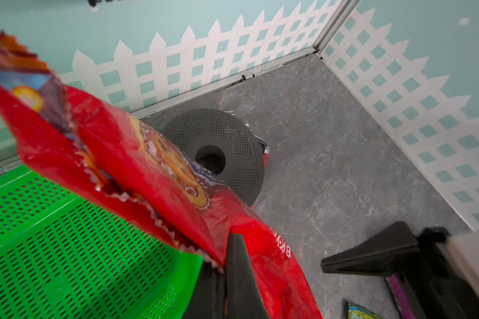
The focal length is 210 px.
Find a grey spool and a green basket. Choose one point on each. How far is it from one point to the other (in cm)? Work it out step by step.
Grey spool: at (213, 138), depth ≈ 37.9 cm
Green basket: at (31, 255), depth ≈ 30.4 cm
Gap in the image plane ≈ 31.1 cm
Depth gap = 37.9 - 30.4 = 7.5 cm
Total distance = sqrt(gap in the image plane^2 + depth gap^2) = sqrt(31.1^2 + 7.5^2) = 32.0 cm
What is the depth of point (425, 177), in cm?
52.8
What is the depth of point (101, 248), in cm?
32.5
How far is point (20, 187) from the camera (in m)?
0.30
